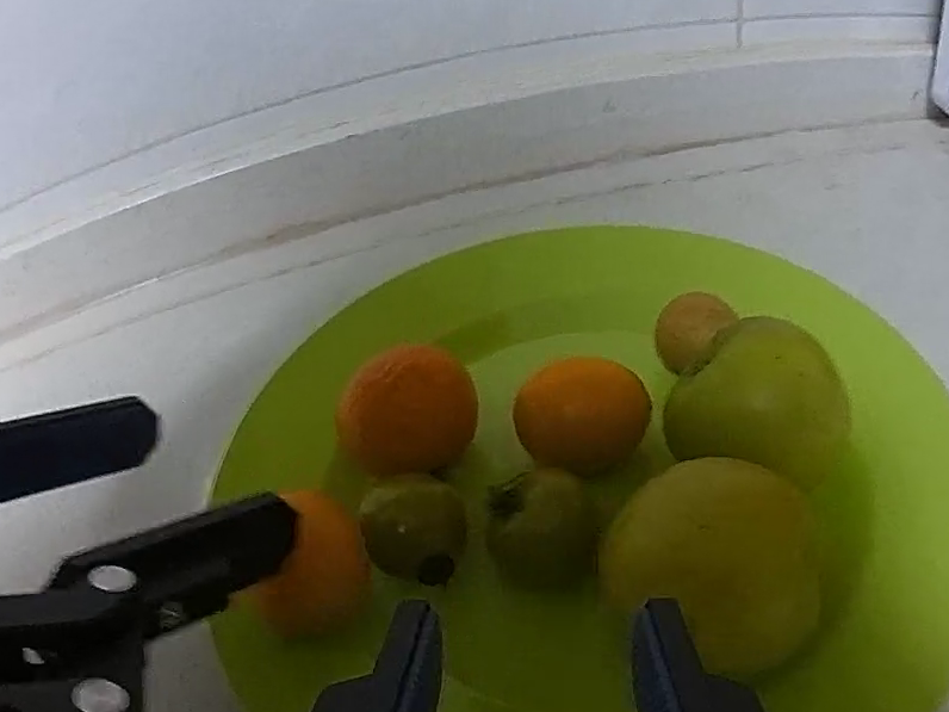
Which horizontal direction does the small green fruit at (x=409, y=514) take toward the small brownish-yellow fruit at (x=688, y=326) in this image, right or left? Right
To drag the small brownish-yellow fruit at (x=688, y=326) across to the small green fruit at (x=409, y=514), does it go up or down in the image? Down
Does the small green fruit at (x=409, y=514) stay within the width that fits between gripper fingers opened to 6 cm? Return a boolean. True
